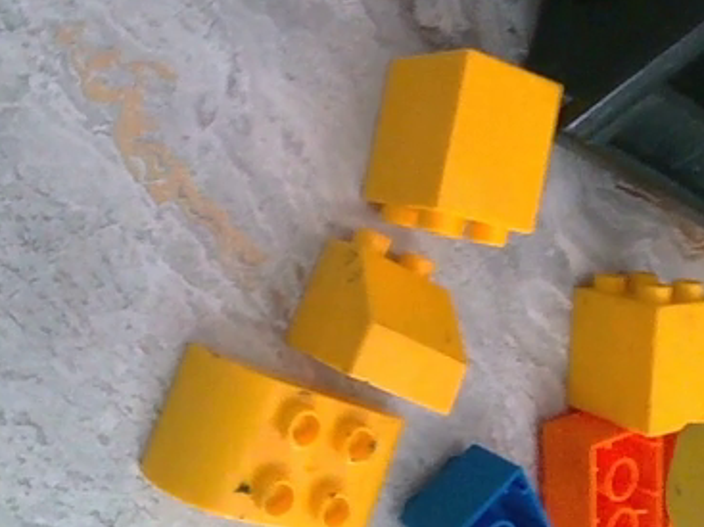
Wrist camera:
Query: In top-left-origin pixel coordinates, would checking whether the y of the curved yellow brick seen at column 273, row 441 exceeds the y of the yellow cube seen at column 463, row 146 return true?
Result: Yes
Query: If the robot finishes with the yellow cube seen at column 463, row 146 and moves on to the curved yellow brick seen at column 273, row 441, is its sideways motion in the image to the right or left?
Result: Left
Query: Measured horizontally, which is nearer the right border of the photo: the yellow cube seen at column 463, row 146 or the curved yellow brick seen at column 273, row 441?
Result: The yellow cube
